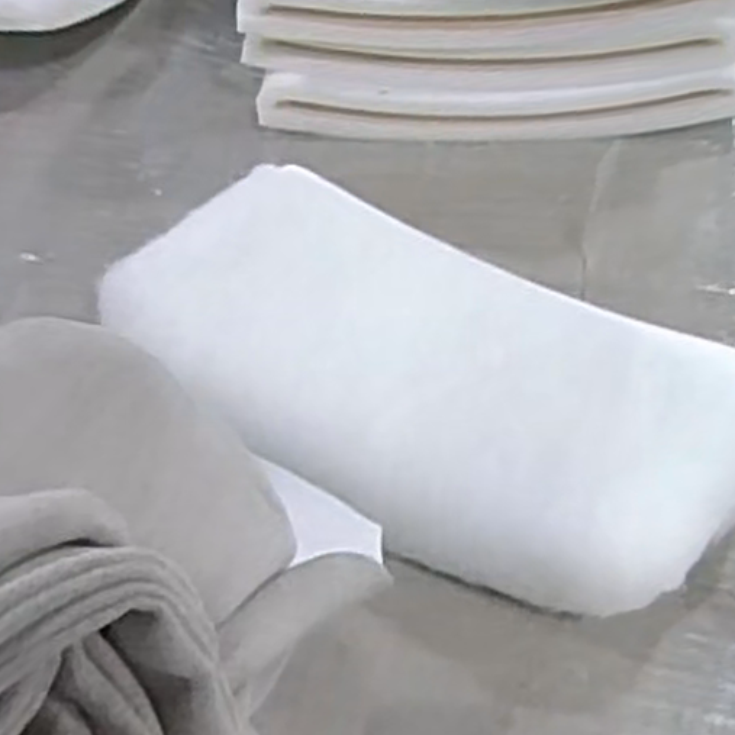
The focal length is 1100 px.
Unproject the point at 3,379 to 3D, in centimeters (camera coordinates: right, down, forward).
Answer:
(-13.9, 0.4, 42.9)

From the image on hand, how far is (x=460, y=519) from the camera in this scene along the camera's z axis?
0.66m

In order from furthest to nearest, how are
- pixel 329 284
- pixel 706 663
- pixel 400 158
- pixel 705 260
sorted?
pixel 400 158 > pixel 705 260 > pixel 329 284 > pixel 706 663

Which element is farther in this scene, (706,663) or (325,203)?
(325,203)

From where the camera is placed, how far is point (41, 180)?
1017 millimetres

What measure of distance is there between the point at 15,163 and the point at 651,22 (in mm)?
595

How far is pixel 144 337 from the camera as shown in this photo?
769mm

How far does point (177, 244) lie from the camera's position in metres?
0.83

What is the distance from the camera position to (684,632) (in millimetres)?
639

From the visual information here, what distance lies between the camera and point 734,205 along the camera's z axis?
0.91m

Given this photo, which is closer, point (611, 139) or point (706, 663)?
point (706, 663)

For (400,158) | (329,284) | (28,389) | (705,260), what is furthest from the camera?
(400,158)

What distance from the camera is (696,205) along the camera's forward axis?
91.3 centimetres

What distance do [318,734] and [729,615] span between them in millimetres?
248

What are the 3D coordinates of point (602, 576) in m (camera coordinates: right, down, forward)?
(0.132, 0.117, 0.618)

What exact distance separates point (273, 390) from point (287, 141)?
37.2 cm

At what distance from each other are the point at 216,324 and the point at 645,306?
12.84 inches

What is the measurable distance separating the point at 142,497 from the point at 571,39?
2.233ft

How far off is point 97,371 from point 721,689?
39.6 centimetres

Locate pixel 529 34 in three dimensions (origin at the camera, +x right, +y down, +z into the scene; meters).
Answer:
(0.143, -0.294, 0.951)

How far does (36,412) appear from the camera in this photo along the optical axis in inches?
16.78

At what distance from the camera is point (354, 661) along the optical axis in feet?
2.11

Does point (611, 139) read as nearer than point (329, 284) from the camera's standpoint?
No
